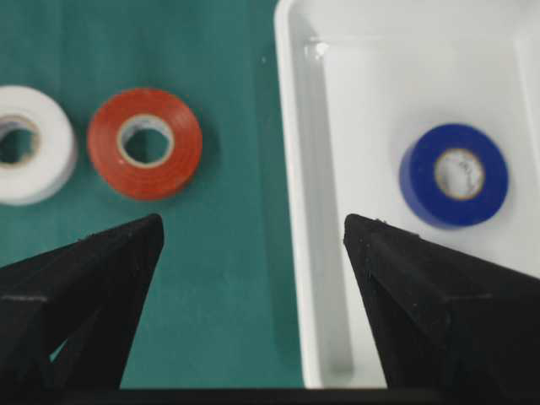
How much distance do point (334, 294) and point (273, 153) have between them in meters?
0.11

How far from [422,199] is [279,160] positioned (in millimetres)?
102

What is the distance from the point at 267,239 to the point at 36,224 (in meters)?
0.15

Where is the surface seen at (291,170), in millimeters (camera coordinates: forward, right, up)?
(345, 16, 25)

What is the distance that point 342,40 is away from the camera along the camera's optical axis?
0.41 meters

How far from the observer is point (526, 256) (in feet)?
1.30

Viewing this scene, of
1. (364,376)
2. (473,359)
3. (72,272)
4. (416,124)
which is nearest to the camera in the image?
(473,359)

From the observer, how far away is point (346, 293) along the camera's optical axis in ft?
1.24

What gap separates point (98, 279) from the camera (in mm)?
108

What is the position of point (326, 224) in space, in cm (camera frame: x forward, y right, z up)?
(38.3, 4.2, -0.9)

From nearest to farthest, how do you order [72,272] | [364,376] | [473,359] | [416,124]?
[473,359] < [72,272] < [364,376] < [416,124]

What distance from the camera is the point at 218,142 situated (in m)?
0.39

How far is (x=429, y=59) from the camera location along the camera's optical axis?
1.362 feet

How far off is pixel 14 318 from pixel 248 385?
29.5cm

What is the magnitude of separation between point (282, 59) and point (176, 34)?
87mm

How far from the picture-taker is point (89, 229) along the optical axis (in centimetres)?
36.5

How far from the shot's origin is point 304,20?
0.38 meters

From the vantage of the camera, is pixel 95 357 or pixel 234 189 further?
pixel 234 189

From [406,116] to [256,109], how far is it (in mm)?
111

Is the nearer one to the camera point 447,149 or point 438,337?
point 438,337

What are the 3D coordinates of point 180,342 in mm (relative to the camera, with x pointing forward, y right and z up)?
(359, -57, -87)

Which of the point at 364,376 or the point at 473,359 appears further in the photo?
the point at 364,376

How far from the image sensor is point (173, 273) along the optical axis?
367 mm
